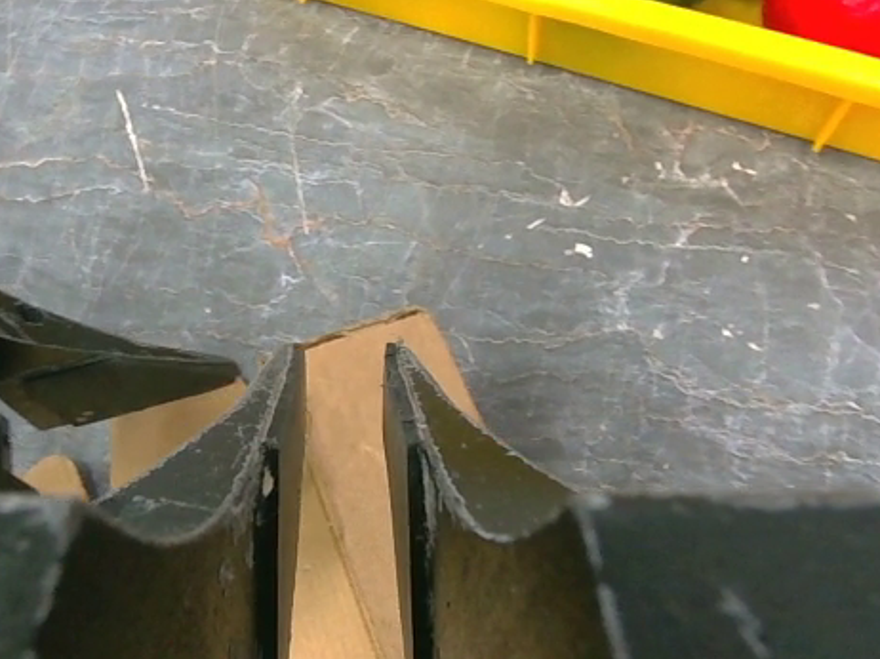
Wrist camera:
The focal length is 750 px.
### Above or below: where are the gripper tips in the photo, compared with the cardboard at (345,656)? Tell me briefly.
In the photo, the gripper tips are above the cardboard at (345,656).

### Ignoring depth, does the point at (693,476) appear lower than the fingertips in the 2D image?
Yes.

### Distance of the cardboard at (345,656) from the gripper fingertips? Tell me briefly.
The gap from the gripper tips to the cardboard at (345,656) is around 8.5 cm.

